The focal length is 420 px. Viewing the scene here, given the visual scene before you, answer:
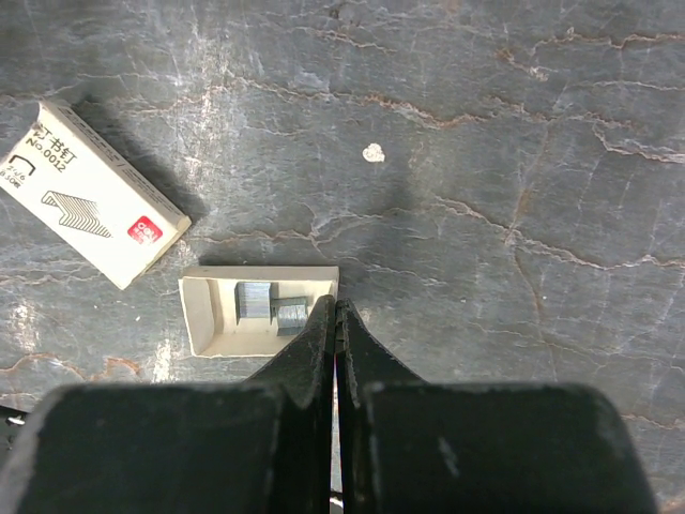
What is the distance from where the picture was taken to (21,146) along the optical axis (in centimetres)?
12.3

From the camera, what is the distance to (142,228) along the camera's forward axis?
0.132 metres

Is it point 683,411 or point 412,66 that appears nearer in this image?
point 412,66

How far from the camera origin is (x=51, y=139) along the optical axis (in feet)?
0.405

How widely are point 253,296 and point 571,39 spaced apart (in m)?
0.131

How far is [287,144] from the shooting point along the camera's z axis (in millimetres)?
138

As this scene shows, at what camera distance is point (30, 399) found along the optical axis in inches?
7.09

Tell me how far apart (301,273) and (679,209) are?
0.431ft

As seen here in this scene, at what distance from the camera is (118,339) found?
16.7 centimetres

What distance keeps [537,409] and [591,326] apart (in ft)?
0.490

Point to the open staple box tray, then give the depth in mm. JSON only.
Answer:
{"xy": [214, 317], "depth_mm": 153}

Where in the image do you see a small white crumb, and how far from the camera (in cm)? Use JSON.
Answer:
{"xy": [371, 153], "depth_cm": 13.8}

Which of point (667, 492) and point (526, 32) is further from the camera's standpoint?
point (667, 492)

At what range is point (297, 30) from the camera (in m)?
0.126

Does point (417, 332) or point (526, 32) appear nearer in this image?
point (526, 32)

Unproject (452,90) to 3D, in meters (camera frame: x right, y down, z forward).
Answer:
(0.035, -0.052, 0.130)

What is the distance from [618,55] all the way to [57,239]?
197 mm

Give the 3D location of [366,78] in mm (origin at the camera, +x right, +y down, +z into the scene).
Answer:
(8, -56, 130)

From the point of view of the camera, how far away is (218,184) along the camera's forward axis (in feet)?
0.470
